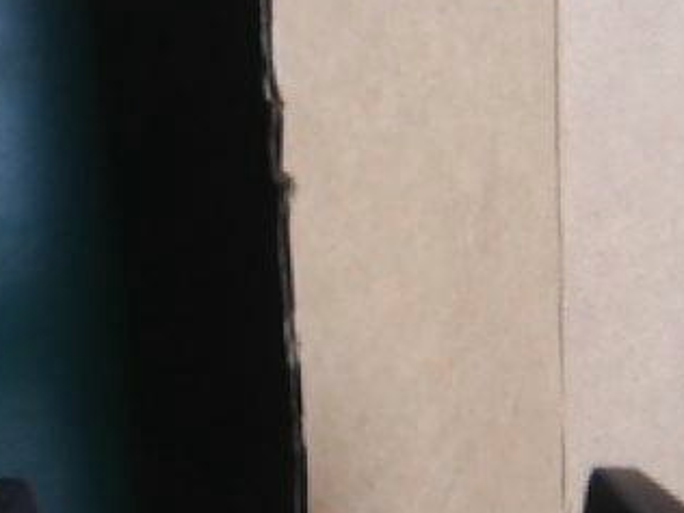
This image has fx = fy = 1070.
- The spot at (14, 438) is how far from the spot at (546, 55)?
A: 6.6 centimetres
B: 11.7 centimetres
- B
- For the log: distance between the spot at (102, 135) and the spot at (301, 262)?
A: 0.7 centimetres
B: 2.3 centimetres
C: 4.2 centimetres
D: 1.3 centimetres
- C
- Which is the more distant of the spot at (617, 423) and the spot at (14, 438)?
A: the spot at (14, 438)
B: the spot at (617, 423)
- B
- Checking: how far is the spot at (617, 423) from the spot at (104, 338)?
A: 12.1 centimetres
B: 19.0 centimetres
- A
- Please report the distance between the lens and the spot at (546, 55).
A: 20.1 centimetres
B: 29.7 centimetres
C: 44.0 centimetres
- A
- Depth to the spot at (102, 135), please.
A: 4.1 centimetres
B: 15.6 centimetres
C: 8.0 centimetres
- B
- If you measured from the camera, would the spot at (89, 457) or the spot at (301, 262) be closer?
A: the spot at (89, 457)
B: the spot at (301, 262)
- B
